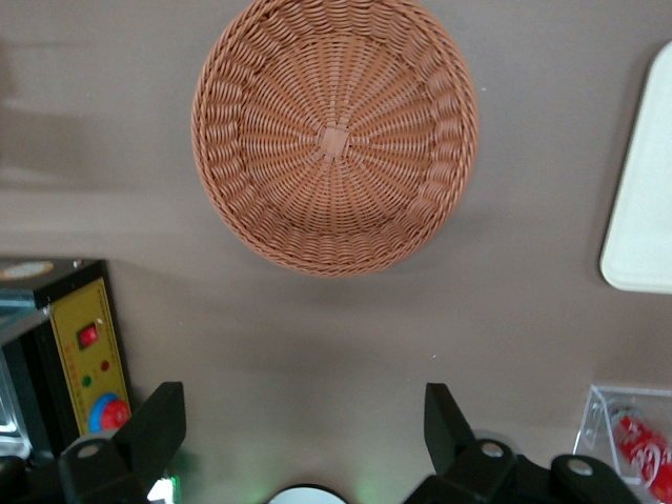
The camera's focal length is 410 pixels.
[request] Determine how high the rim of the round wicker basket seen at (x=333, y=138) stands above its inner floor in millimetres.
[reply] 48 millimeters
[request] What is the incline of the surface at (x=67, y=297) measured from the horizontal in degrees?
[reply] 87 degrees
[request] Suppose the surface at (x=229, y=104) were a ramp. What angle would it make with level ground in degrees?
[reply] 57 degrees
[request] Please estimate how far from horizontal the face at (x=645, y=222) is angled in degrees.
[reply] 0 degrees
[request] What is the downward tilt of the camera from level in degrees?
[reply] 71 degrees
